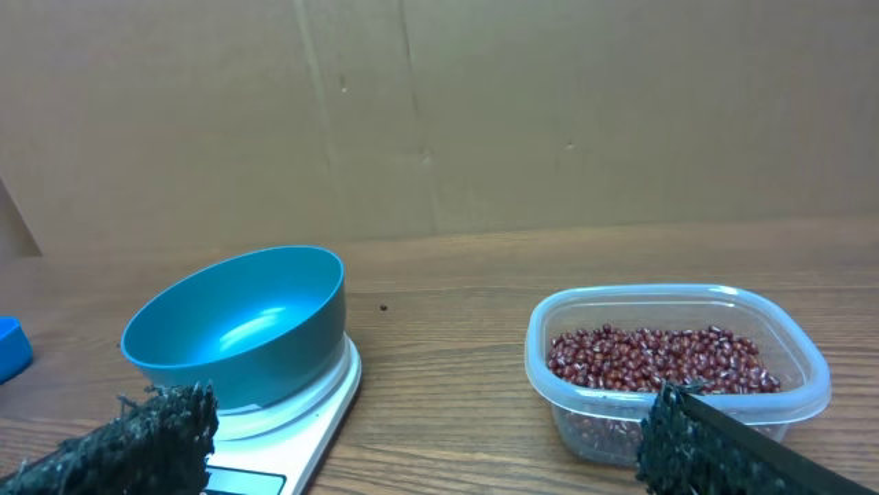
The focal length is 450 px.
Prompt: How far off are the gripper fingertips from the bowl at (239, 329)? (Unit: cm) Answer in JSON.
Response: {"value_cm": 36.3}

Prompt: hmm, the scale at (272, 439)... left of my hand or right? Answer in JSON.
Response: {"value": "left"}

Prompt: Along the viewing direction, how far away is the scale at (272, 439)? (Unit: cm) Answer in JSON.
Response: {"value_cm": 31.3}

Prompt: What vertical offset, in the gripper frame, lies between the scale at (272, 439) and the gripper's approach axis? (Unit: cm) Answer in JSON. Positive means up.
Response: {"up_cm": -18.3}

